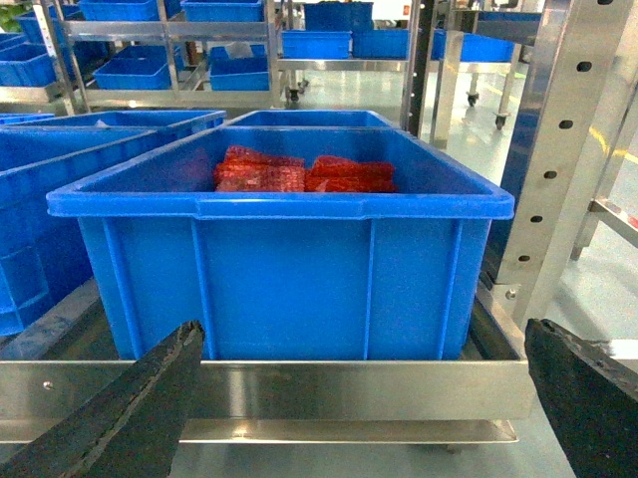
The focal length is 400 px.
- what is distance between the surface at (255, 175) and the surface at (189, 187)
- Around 0.12 metres.
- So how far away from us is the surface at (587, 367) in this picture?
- Approximately 0.08 metres.
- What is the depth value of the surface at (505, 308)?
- I'd estimate 0.46 metres.
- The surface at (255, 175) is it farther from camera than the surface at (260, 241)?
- yes
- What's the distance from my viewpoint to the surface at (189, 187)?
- It's roughly 0.56 metres from the lens.
